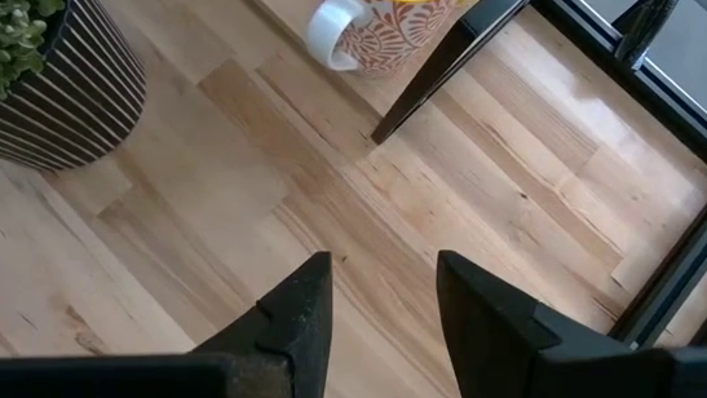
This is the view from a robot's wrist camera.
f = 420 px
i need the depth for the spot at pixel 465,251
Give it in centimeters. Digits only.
33.7
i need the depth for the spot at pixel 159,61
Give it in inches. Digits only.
13.4
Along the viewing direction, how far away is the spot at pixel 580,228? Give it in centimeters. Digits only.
35.1
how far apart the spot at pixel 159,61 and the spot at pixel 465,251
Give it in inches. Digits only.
11.6
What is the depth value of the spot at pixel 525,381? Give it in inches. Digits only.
2.5
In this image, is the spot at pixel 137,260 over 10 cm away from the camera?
yes
